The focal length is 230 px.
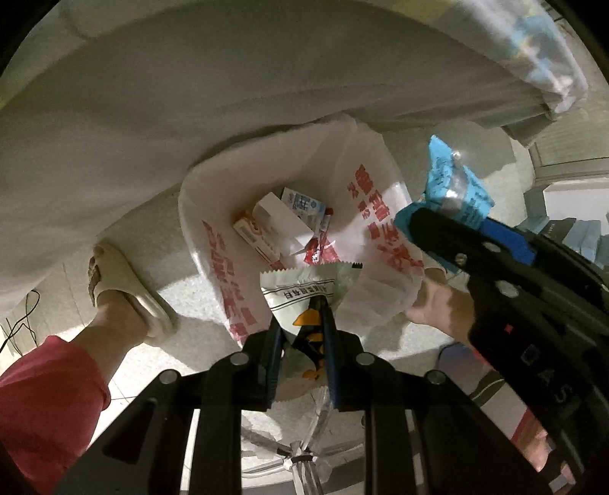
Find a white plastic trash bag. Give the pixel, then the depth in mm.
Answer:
(381,213), 283 mm

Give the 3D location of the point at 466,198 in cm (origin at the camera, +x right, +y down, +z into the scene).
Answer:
(7.9, -2.8, 9.0)

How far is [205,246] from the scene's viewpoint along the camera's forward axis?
0.222m

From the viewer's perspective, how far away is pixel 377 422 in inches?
1.96

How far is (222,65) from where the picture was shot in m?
0.065

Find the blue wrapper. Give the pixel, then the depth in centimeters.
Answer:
[453,187], 9.2 centimeters

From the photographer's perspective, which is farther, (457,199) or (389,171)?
(389,171)

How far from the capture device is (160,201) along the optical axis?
0.397 meters

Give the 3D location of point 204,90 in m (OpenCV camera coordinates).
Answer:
(-0.045, -0.075, 0.079)

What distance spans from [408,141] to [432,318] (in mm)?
402

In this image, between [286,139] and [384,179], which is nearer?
[286,139]

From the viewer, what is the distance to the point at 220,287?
0.219 m

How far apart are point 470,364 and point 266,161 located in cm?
74.2

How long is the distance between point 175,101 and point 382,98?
0.166 meters

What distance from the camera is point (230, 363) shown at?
0.075m

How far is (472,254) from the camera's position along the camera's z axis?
69 mm

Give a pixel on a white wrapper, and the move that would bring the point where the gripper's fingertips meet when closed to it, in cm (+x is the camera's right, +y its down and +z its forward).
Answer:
[301,289], offset (-0.1, -1.8, -1.7)

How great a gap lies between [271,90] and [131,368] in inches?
24.65

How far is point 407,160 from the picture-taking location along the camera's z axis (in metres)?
0.473
